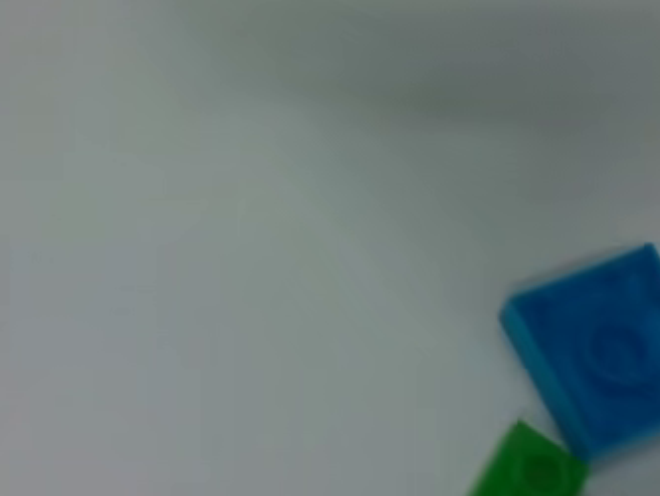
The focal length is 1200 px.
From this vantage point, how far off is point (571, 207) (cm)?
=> about 24.9 centimetres
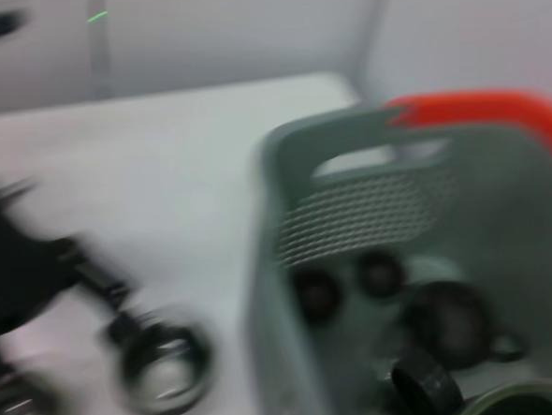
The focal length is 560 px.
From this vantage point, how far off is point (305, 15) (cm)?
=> about 72.6 centimetres
